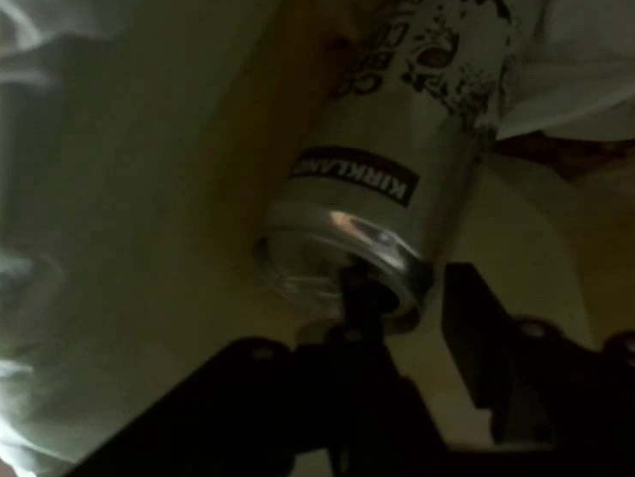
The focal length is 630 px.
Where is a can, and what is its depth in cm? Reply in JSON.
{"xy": [366, 205], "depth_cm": 15.6}
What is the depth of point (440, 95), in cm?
17.7
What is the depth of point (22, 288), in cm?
11.0
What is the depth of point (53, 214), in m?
0.109
